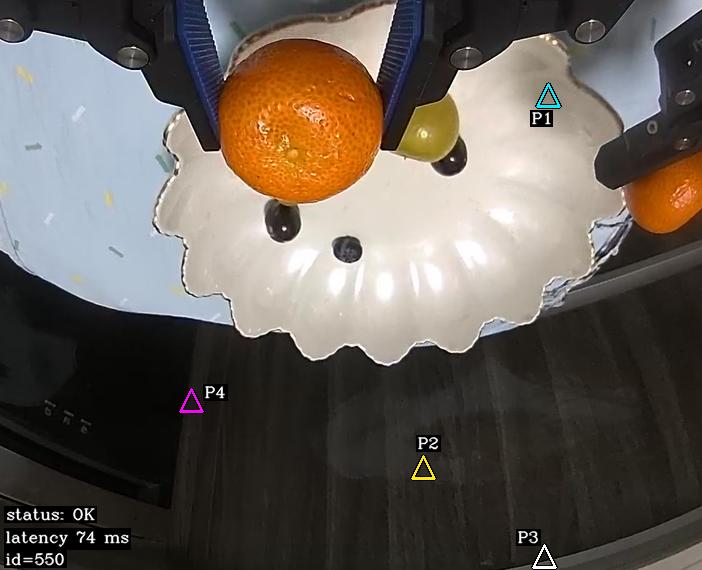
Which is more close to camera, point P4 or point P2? point P2
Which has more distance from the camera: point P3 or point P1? point P3
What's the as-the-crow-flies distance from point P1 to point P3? about 445 millimeters
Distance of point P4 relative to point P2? about 365 millimeters
